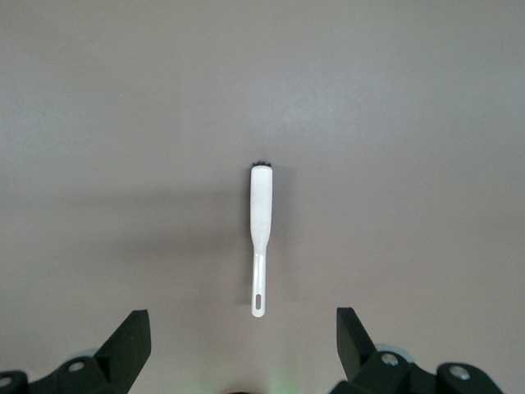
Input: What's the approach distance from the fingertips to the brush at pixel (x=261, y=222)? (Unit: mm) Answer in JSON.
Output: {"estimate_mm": 419}
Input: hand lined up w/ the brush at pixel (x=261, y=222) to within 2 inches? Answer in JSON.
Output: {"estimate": true}
